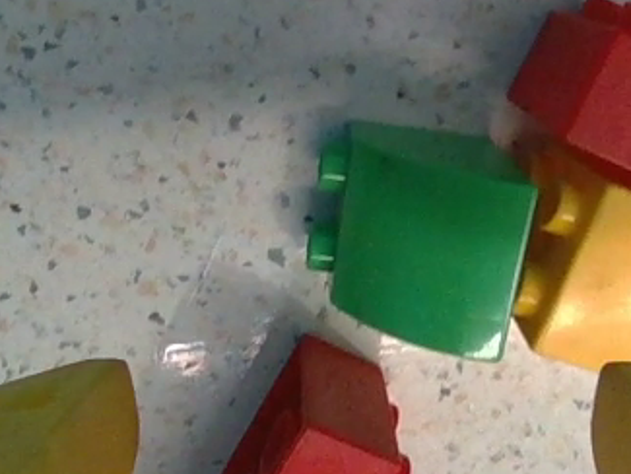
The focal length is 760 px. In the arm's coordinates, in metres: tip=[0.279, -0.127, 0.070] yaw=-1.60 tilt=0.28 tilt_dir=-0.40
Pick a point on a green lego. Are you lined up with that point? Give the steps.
Green lego: pixel (422, 251)
Spot straight below the gripper: (337, 264)
Error right in the picture ~ 0.014 m
Error up in the picture ~ 0.004 m
Picture right, in the arm's axes = (cos(yaw), sin(yaw)) = (cos(-1.60), sin(-1.60)) = (-0.029, -1.000)
Picture up, in the arm's axes = (-sin(yaw), cos(yaw)) = (1.000, -0.029)
Move = error right * picture right + error up * picture up = 0.014 * (-0.029, -1.000) + 0.004 * (1.000, -0.029) = (0.004, -0.014) m
Target = tip + move = (0.279, -0.127) + (0.004, -0.014) = (0.283, -0.141) m
Distance to move = sqrt(0.004**2 + (-0.014)**2) = 0.015 m
Lined up (within 0.02 m)? 0.015 < 0.02, so yes
